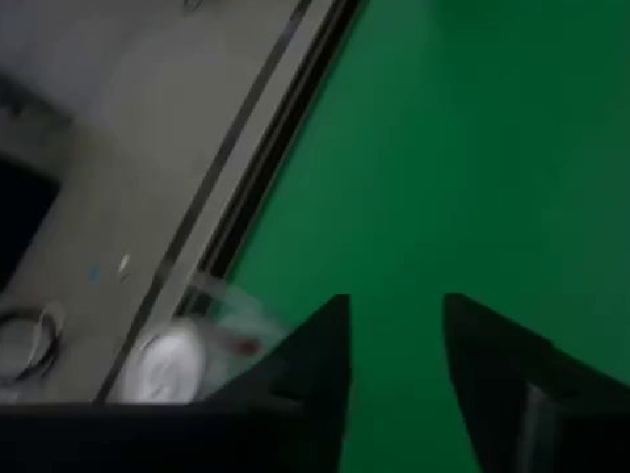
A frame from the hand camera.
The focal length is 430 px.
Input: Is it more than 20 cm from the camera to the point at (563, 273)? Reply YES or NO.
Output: YES.
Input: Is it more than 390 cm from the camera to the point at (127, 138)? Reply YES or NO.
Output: NO.
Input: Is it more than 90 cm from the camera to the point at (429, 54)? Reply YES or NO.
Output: NO.
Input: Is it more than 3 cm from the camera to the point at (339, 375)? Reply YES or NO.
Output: YES.
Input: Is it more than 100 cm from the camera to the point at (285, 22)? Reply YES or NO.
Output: YES.
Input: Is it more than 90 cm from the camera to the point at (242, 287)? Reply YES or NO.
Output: NO.
